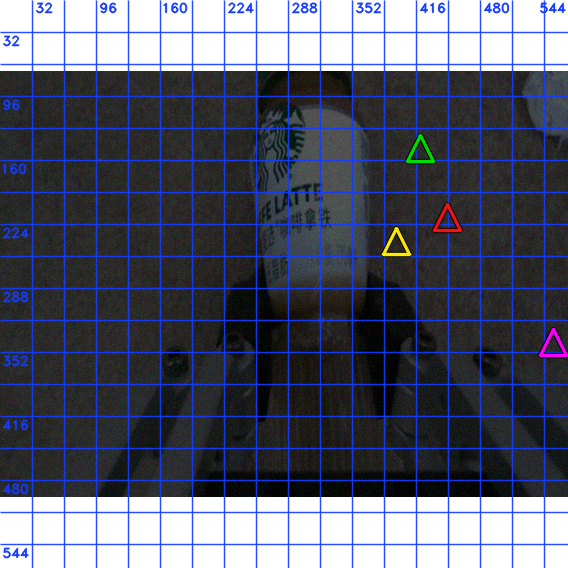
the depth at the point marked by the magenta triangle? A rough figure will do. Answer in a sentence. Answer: Measured from the camera, the point marked by the magenta triangle is 0.16 meters away.
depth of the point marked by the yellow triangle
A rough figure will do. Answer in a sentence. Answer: The distance from the camera to the point marked by the yellow triangle is 0.15 meters.
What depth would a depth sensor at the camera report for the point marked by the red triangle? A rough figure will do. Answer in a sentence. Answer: The photo places the point marked by the red triangle at a depth of 0.16 meters.
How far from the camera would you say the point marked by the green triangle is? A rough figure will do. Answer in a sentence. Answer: The photo places the point marked by the green triangle at a depth of 0.16 meters.
